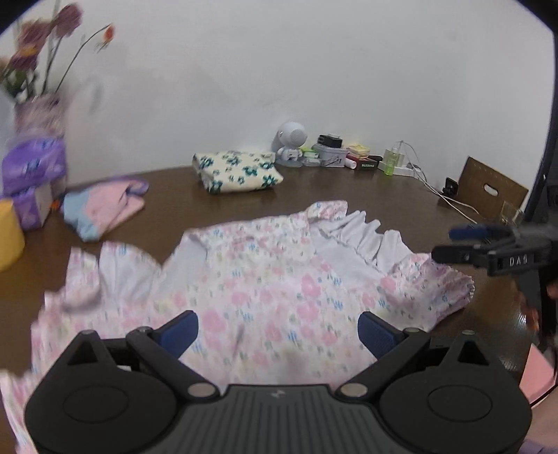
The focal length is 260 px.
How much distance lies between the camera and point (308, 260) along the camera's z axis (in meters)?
0.332

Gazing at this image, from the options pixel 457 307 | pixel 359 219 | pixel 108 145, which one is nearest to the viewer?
pixel 457 307

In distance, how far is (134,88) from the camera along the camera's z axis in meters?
0.463

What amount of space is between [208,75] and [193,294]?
58.0 cm

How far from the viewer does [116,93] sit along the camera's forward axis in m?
0.445

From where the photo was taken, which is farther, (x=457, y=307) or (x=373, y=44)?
(x=373, y=44)

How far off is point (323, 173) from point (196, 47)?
507 mm

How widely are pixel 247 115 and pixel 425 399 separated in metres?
0.750

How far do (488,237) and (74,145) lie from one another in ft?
2.697

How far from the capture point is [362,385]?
0.060 m

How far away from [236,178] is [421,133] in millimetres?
1085

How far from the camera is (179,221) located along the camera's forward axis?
389 millimetres

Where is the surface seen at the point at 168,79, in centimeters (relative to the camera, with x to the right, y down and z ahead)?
(-27.2, -42.8, 49.4)

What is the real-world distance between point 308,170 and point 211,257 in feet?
1.655

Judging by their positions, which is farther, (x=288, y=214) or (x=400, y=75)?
(x=400, y=75)

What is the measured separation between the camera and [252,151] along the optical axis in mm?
728

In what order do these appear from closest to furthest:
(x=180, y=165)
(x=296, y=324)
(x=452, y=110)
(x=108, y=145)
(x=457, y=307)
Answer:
(x=296, y=324) → (x=457, y=307) → (x=108, y=145) → (x=180, y=165) → (x=452, y=110)

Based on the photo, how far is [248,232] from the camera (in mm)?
367

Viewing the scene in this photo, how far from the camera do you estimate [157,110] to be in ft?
1.729

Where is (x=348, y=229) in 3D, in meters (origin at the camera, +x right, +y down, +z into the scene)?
(0.112, -0.035, 0.407)

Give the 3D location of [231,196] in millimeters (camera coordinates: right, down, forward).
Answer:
(-92, -109, 492)

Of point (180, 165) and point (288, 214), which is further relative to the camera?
point (180, 165)

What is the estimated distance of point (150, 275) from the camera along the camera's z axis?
243 millimetres
